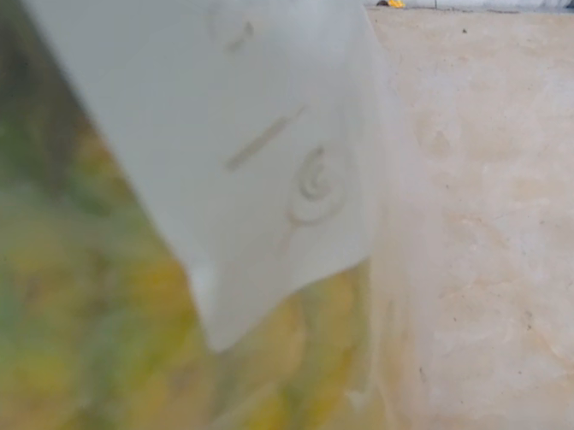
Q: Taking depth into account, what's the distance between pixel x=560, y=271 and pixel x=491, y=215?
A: Straight-line distance, pixel x=560, y=271 to pixel x=491, y=215: 3.9 cm.
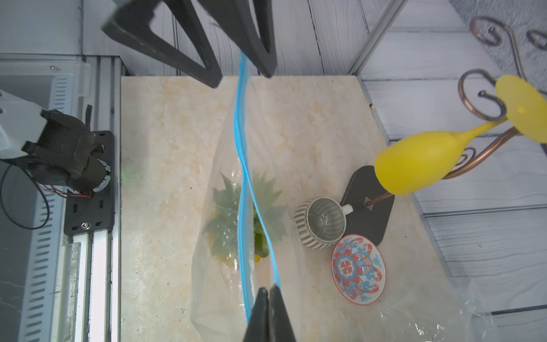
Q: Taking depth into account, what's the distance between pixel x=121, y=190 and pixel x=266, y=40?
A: Straight-line distance, pixel x=121, y=190 to pixel x=266, y=40: 41.6 cm.
